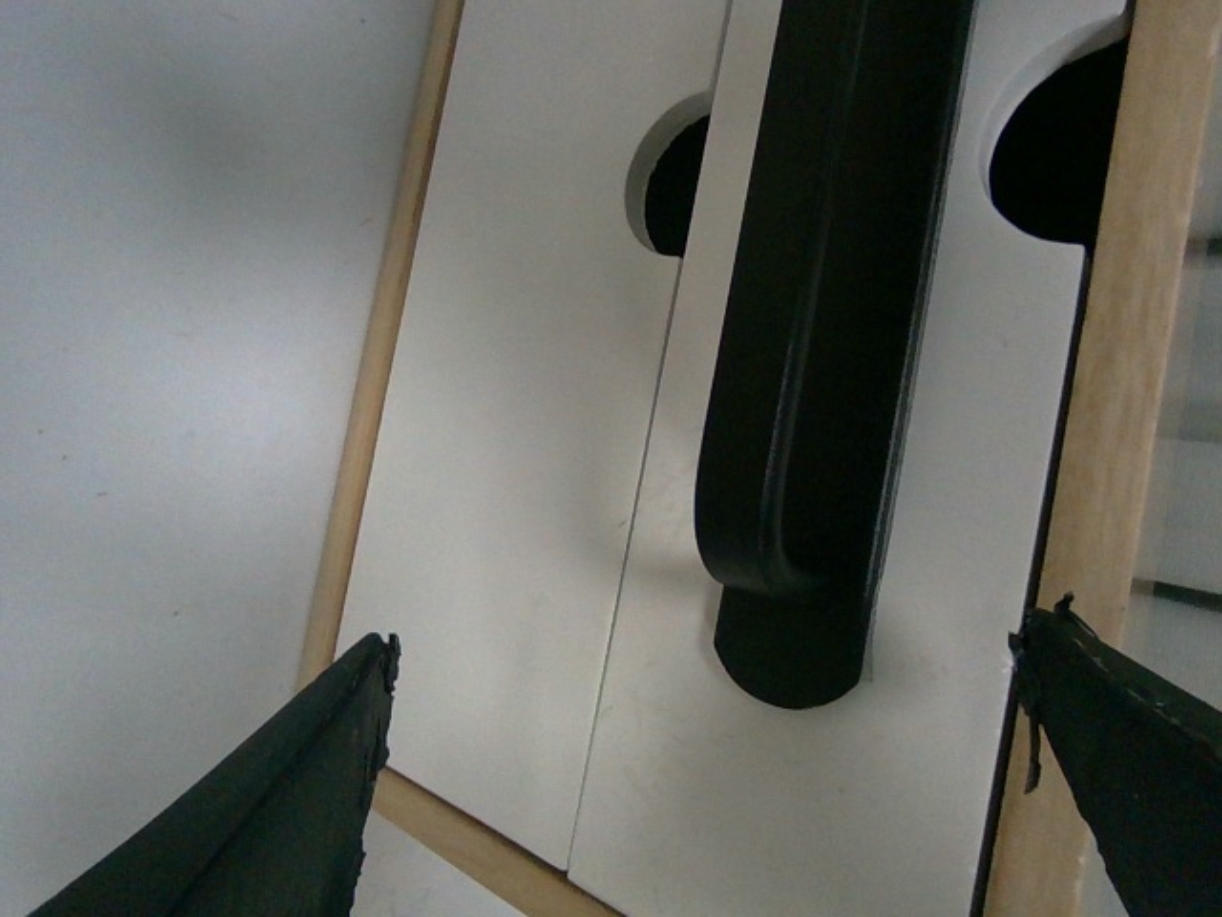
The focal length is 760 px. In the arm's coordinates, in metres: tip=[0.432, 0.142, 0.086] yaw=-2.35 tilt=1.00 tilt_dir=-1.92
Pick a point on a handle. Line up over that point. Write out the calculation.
Handle: at (821, 333)
Going straight down, the gripper lands at: (111, 481)
Offset right in the picture ~ 0.036 m
Offset up in the picture ~ 0.040 m
Picture right, in the arm's axes = (cos(yaw), sin(yaw)) = (cos(-2.35), sin(-2.35)) = (-0.703, -0.711)
Picture up, in the arm's axes = (-sin(yaw), cos(yaw)) = (0.711, -0.703)
Move = offset right * picture right + offset up * picture up = 0.036 * (-0.703, -0.711) + 0.040 * (0.711, -0.703) = (0.003, -0.054) m
New position = tip + move = (0.432, 0.142) + (0.003, -0.054) = (0.435, 0.088) m
Distance to move = sqrt(0.003**2 + (-0.054)**2) = 0.054 m
Lined up to begin with (within 0.02 m)? 0.054 >= 0.02, so no
